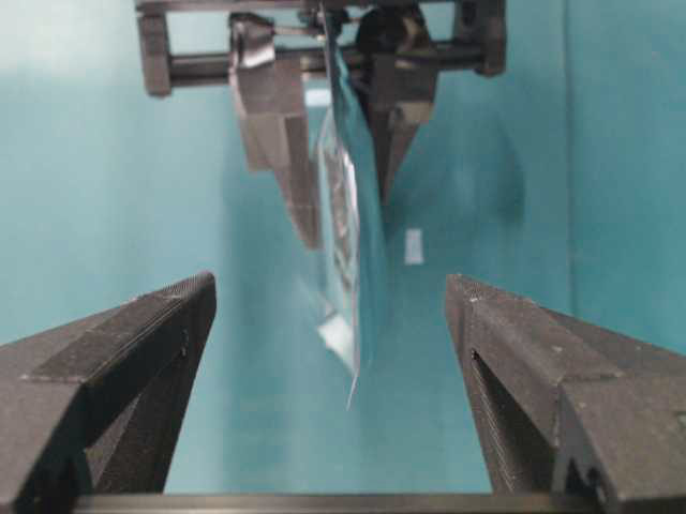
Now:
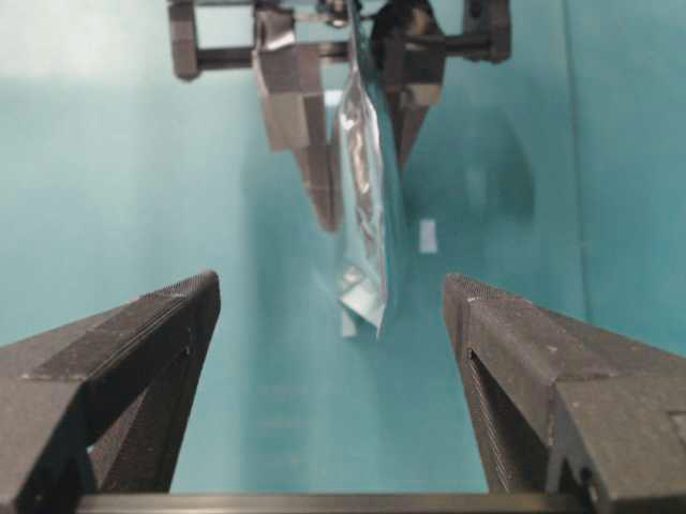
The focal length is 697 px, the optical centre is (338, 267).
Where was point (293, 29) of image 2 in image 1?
[272, 43]
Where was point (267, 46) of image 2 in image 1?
[245, 63]
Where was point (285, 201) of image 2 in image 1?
[267, 209]
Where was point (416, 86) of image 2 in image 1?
[406, 104]
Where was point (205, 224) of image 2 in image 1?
[183, 232]
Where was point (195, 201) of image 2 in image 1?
[173, 208]
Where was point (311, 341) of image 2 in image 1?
[293, 354]
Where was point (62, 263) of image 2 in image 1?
[35, 273]
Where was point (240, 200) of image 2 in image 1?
[220, 207]
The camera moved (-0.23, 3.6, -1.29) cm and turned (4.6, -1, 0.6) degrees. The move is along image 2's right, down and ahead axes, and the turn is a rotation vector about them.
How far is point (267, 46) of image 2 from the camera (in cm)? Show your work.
In image 1: (245, 63)
Lens distortion: small
With the camera's turn undone = (245, 63) rotated by (-4.6, 1, -0.6) degrees = (257, 124)
Parallax in y = 124 − 46 = 78 px
Pixels from centre = 124 − 267 = -143 px
Depth = (focal length × move down − pixels from centre × move ahead) / parallax = (697 × 3.6 − (-143) × (-1.29)) / 78 = (2509.2 − 184.47) / 78 = 2324.73 / 78 = 29.8 cm
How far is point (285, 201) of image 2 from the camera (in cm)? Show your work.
In image 1: (267, 209)
Lens distortion: small
With the camera's turn undone = (267, 209) rotated by (-4.6, 1, -0.6) degrees = (279, 266)
Parallax in y = 266 − 201 = 65 px
Pixels from centre = 266 − 267 = -1 px
Depth = (focal length × move down − pixels from centre × move ahead) / parallax = (697 × 3.6 − (-1) × (-1.29)) / 65 = (2509.2 − 1.29) / 65 = 2507.91 / 65 = 38.6 cm
